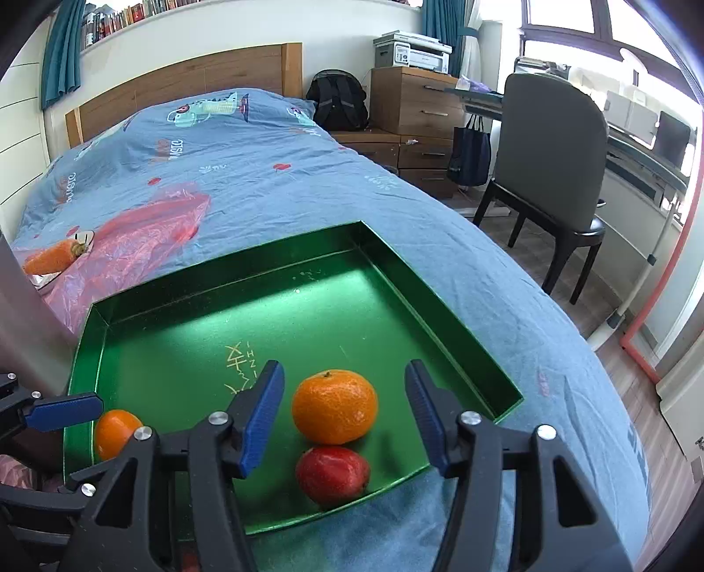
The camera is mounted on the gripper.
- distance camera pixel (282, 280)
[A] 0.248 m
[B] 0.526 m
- [A] 0.248 m
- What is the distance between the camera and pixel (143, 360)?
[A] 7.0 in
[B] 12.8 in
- [A] 7.0 in
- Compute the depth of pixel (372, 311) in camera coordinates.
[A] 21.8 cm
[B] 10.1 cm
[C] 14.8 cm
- [A] 21.8 cm
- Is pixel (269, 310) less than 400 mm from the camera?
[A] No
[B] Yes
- [B] Yes
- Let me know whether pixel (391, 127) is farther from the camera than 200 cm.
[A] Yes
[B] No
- [B] No
